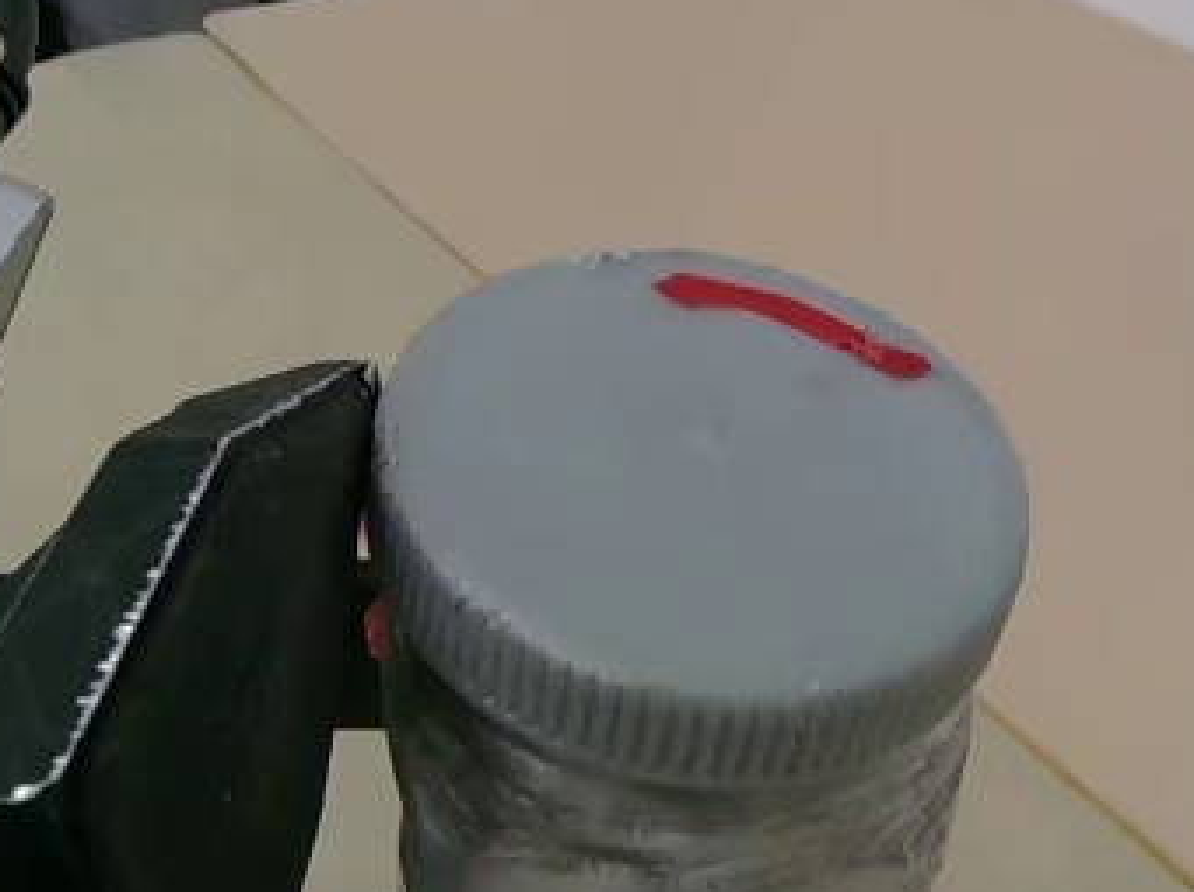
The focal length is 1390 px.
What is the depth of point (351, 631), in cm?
8.9
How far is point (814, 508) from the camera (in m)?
0.087
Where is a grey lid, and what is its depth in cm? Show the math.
Pixel: (702, 543)
Opposite edges: (383, 515), (1024, 515)
Apparent span = 1024 - 383 = 641 px
Actual span ≈ 4.0 cm
Depth = focal length · actual span / apparent span = 1390 · 4.0 / 641 = 8.7 cm
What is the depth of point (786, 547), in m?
0.084
